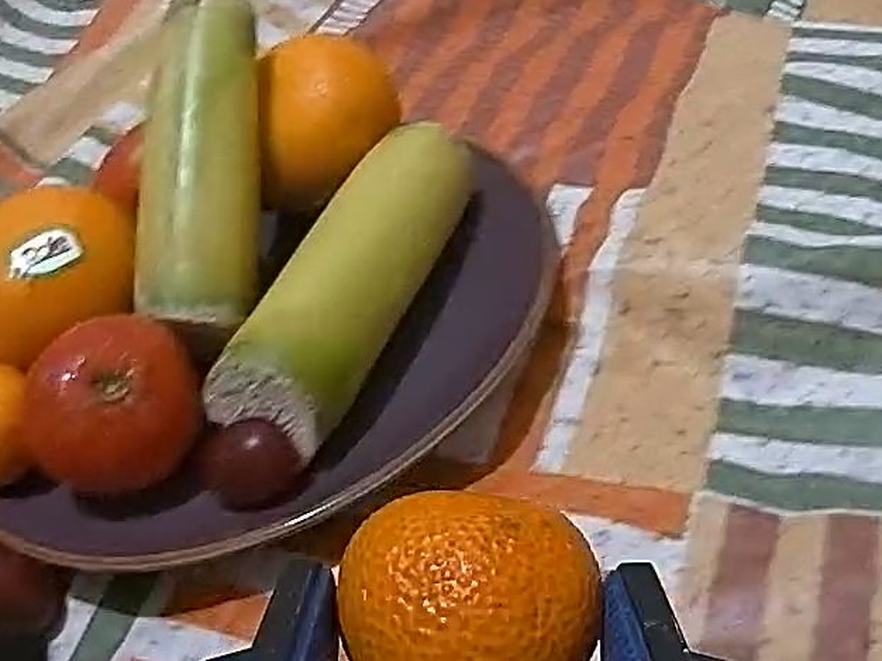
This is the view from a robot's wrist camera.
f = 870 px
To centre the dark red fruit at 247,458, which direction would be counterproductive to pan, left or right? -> right
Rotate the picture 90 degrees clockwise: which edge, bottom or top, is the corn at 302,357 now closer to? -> top
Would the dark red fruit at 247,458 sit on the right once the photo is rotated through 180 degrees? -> yes
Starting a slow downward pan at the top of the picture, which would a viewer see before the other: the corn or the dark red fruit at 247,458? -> the corn
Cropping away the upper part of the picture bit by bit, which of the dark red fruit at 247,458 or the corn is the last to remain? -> the dark red fruit
